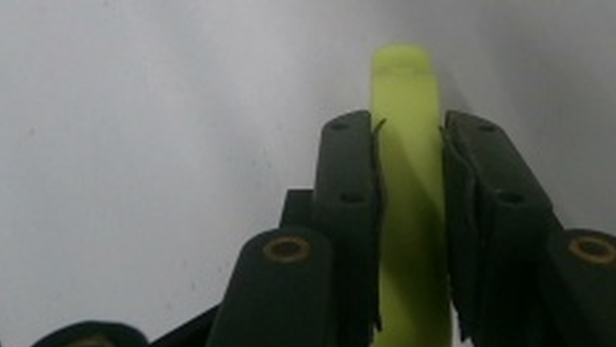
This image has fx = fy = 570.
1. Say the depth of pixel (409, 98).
Approximately 10.2 cm.
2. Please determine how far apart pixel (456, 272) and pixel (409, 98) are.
Approximately 3.3 cm.
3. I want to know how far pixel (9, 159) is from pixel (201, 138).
Approximately 5.5 cm.
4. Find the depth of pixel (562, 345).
Approximately 6.3 cm.
